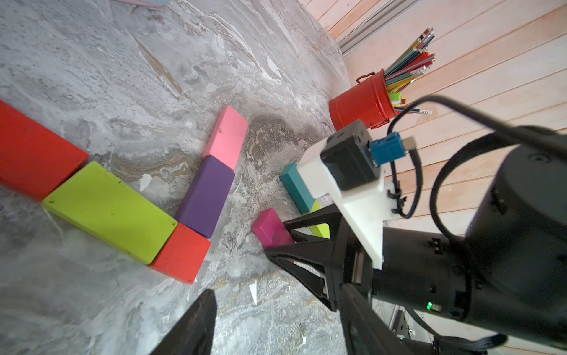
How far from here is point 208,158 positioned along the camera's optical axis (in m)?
0.17

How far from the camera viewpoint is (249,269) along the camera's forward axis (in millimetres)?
192

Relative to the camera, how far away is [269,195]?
0.24 metres

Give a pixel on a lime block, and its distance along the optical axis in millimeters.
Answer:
(110, 211), 115 millimeters

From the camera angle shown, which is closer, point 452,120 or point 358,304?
point 358,304

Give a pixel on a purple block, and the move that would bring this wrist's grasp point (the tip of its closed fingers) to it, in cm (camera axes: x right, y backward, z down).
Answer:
(205, 195), offset (-5.9, -6.5, -4.0)

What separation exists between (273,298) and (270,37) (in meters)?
0.35

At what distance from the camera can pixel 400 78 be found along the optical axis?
1.148 feet

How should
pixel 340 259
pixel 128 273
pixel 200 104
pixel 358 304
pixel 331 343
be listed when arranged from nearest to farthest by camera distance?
pixel 358 304 < pixel 128 273 < pixel 340 259 < pixel 200 104 < pixel 331 343

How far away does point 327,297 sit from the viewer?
180 mm

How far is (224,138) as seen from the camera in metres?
0.19

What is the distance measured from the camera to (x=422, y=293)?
0.14 meters

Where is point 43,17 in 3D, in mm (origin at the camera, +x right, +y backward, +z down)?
(-146, -124, -96)

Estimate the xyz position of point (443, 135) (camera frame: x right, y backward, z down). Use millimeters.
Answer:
(475, -568, -123)

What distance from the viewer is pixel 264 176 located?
23.7cm

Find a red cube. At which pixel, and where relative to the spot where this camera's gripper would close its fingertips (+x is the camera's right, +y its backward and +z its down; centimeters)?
(180,251), offset (-6.7, -4.2, -0.5)

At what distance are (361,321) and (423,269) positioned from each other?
0.362 feet

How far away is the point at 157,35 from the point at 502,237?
0.28 meters

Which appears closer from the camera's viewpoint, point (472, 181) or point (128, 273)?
point (128, 273)

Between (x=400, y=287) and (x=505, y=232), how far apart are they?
7.3cm

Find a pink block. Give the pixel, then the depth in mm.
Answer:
(228, 137), 192 mm

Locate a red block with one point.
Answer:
(33, 154)
